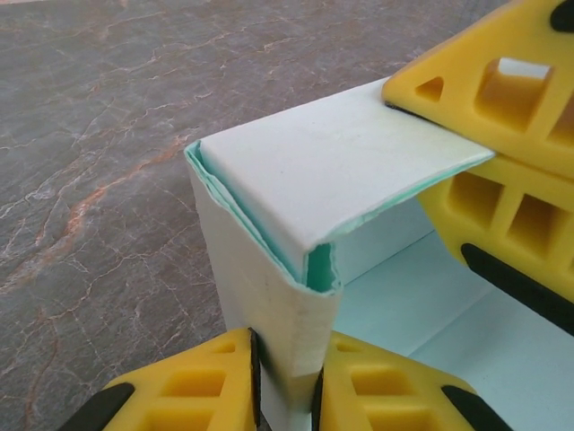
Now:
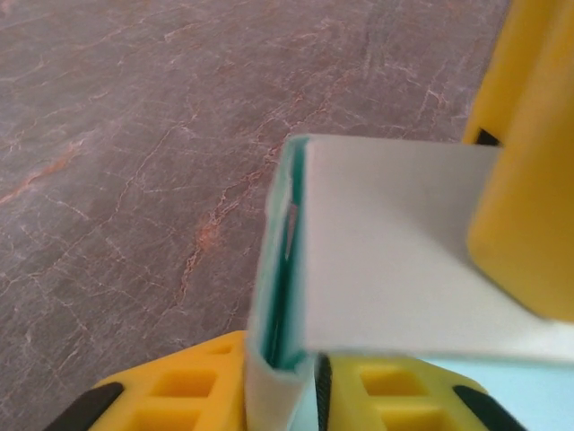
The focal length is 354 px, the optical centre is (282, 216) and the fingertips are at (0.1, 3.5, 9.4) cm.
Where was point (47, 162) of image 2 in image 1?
[157, 151]
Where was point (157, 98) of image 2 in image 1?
[256, 105]
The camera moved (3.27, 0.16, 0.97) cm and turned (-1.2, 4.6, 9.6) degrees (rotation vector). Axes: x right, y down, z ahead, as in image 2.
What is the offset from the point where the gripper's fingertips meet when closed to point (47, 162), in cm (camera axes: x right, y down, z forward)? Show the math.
Match in image 1: (157, 151)
Lens distortion: small
Without the rotation = (157, 151) rotated by (1.2, -4.6, -9.6) degrees = (113, 166)
Parallax in x = 113 - 47 = 66 px
Pixels from centre = 113 - 282 = -169 px
Depth = (focal length * move right - pixels from centre * move ahead) / parallax = (354 * 3.27 - (-169) * 0.97) / 66 = (1157.58 - (-163.93)) / 66 = 1321.51 / 66 = 20.0 cm
Right of the camera = (x - centre x) * depth / focal length = (47 - 282) * 20.0 / 354 = -13.3 cm
Down from the camera = (y - centre y) * depth / focal length = (162 - 216) * 20.0 / 354 = -3.1 cm
From the fingertips = (right, down, depth) - fingertips = (-13.3, -3.1, 20.0) - (0.1, 3.5, 9.4) = (-13.4, -6.6, 10.6) cm
Between the fingers? no
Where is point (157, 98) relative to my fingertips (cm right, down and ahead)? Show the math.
Match in image 1: (256, 105)
Lens distortion: small
Without the rotation = (256, 105) rotated by (1.2, -4.6, -9.6) degrees = (208, 104)
Parallax in x = 208 - 157 = 51 px
Pixels from centre = 208 - 282 = -74 px
Depth = (focal length * move right - pixels from centre * move ahead) / parallax = (354 * 3.27 - (-74) * 0.97) / 51 = (1157.58 - (-71.78)) / 51 = 1229.36 / 51 = 24.1 cm
Right of the camera = (x - centre x) * depth / focal length = (157 - 282) * 24.1 / 354 = -8.5 cm
Down from the camera = (y - centre y) * depth / focal length = (98 - 216) * 24.1 / 354 = -8.0 cm
From the fingertips = (right, down, depth) - fingertips = (-8.5, -8.0, 24.1) - (0.1, 3.5, 9.4) = (-8.6, -11.5, 14.7) cm
Between the fingers? no
